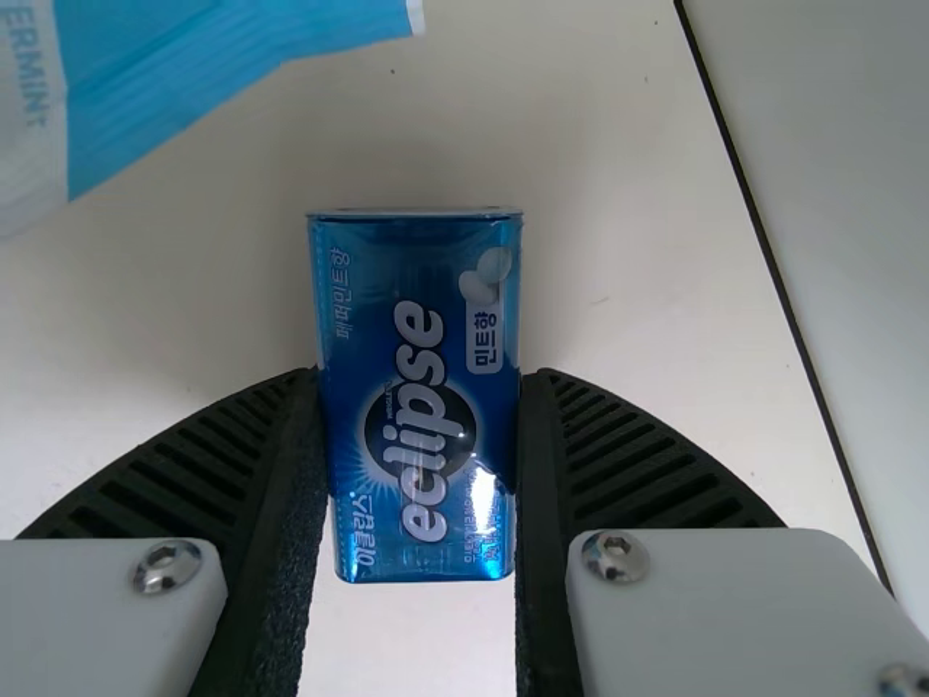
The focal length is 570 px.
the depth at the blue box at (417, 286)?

99 mm.

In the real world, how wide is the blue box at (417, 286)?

37 mm.

